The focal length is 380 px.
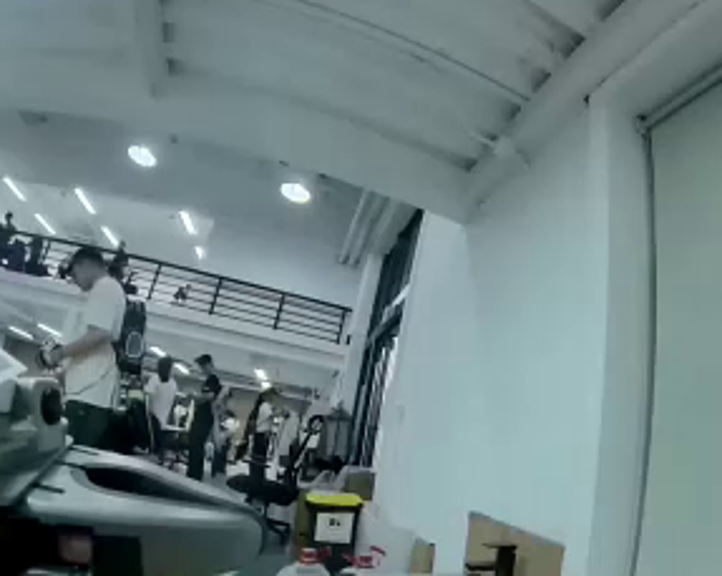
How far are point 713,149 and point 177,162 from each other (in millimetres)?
7328

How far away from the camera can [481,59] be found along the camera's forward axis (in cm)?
167.5

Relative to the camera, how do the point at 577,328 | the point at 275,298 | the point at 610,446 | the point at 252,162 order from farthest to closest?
the point at 275,298, the point at 252,162, the point at 577,328, the point at 610,446

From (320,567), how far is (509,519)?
0.889 m

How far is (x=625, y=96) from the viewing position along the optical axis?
47.89 inches

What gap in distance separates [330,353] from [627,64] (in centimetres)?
675.9

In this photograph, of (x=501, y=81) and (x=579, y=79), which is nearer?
(x=579, y=79)

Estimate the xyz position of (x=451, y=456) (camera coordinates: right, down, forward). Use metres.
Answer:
(0.405, 0.802, 1.660)

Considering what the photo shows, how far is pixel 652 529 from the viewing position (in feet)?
2.081

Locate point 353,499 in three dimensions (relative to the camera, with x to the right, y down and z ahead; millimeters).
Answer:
(-124, 1443, 2428)

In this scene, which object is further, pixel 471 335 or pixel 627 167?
pixel 471 335

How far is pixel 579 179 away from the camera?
1310mm

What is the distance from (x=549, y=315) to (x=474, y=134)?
1.219 metres

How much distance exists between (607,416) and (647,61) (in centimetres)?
126.1

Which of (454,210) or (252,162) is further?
(252,162)

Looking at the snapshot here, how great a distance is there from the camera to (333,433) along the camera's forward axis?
571.6 centimetres

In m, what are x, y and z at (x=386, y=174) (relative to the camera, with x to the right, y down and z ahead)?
(0.129, -0.664, 2.307)

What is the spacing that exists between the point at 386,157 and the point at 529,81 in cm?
92.1

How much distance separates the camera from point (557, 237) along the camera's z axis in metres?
1.342

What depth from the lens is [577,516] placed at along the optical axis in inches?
29.26

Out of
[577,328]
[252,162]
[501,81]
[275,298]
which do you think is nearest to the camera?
[577,328]

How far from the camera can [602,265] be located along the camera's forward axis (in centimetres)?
100.0

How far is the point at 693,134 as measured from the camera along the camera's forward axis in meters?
0.974
